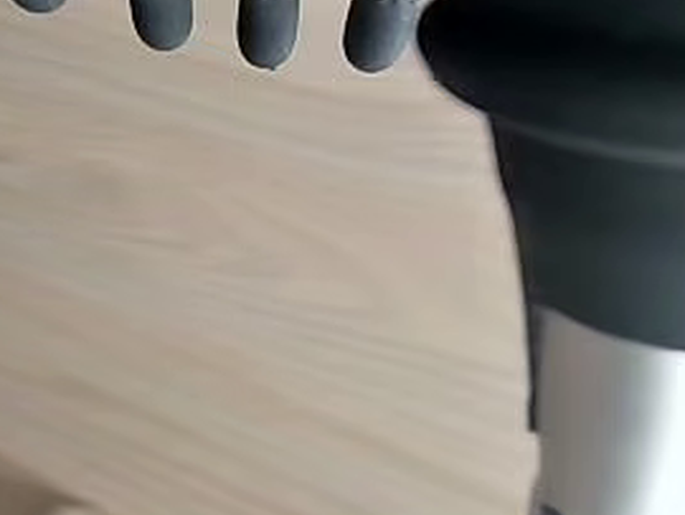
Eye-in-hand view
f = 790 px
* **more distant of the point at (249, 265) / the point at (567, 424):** point at (249, 265)
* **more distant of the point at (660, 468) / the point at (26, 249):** point at (26, 249)
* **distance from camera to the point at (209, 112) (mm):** 390
